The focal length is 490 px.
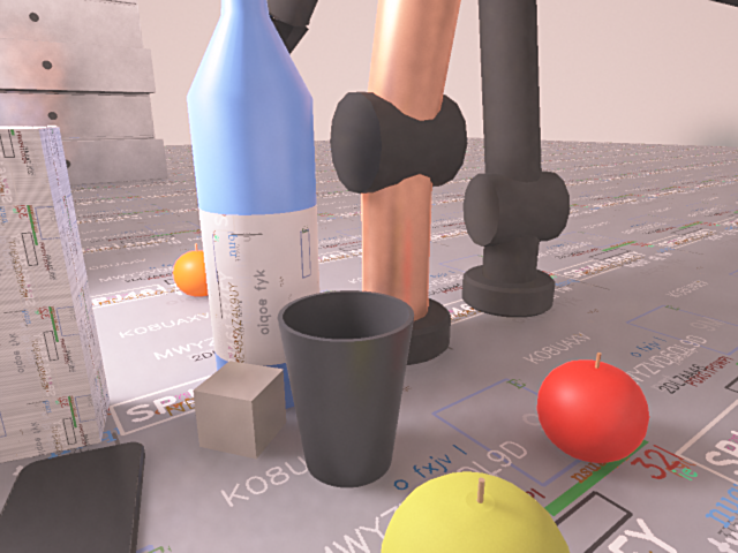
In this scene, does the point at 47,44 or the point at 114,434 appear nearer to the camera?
the point at 114,434

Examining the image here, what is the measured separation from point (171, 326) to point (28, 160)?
0.942 feet

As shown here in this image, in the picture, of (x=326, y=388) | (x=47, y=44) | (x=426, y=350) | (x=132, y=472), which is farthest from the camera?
(x=47, y=44)

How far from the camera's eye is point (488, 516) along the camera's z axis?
0.617 ft

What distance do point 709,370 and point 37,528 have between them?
521 mm

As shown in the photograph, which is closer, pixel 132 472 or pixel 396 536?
pixel 396 536

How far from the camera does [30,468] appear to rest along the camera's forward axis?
0.311m

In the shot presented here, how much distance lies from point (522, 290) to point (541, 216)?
85 millimetres

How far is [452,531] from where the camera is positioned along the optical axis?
18.4cm

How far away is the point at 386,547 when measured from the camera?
0.657ft

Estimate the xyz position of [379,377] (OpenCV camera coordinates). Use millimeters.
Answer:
(6, 57, 278)

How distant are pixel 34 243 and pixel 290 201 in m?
0.158

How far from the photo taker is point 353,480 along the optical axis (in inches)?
11.94

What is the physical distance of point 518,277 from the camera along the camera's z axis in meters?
0.571

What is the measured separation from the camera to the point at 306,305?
327 mm

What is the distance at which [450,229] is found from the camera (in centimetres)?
101.5

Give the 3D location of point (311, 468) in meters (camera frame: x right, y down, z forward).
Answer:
(-0.036, 0.122, 0.312)
